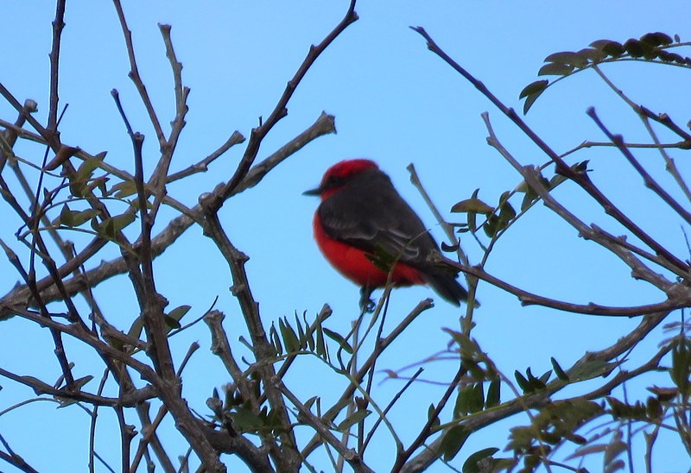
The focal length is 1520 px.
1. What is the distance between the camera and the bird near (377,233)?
0.913 meters
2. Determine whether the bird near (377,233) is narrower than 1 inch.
no
